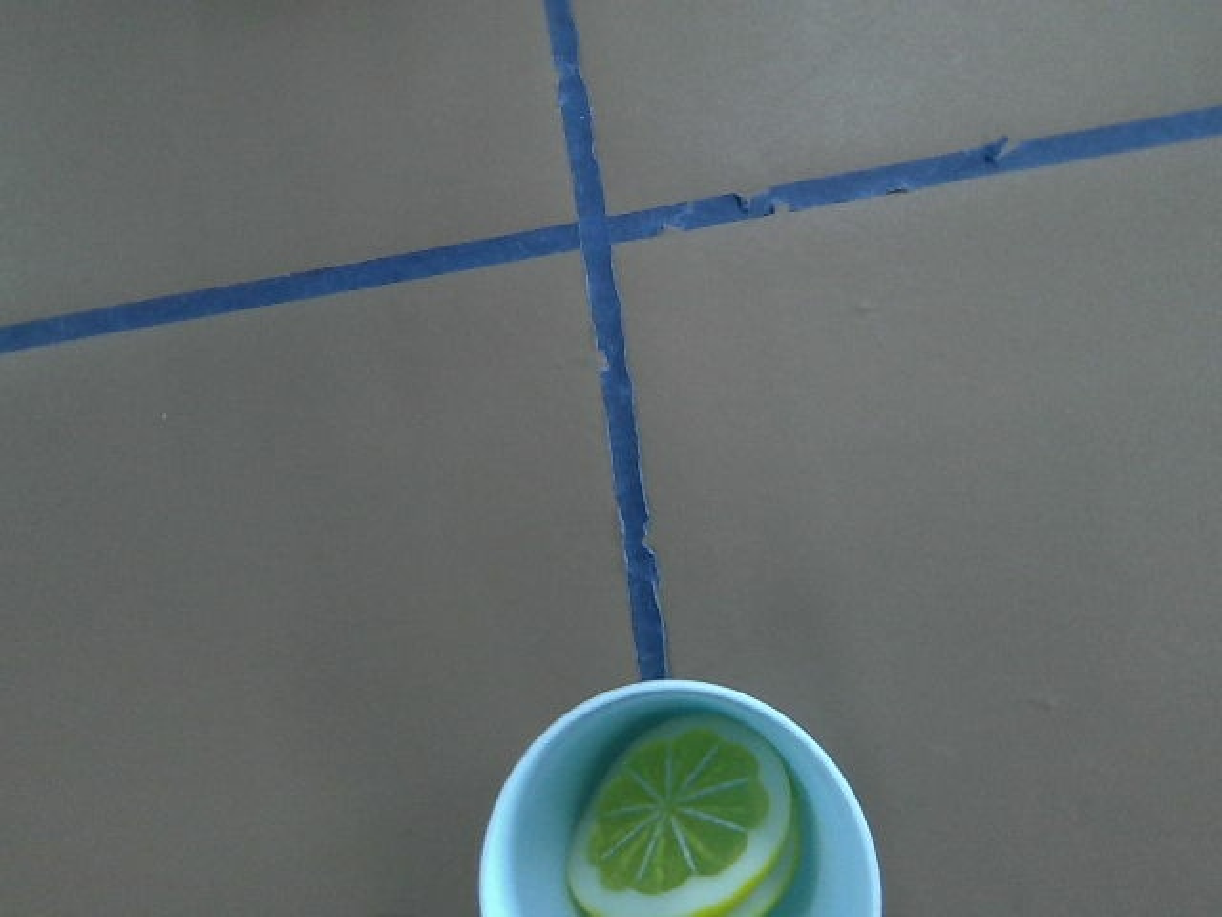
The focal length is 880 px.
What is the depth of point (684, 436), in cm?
27.3
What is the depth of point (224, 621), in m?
0.278
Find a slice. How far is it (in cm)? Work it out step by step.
Position in the image: (684, 826)
Edge pixels: (585, 815), (793, 815)
Size in the image = 793 - 585 = 208 px
Actual size ~ 5.2 cm
Depth = focal length * actual size / size in the image = 880 * 5.2 / 208 = 22.0 cm
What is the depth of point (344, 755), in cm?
26.6
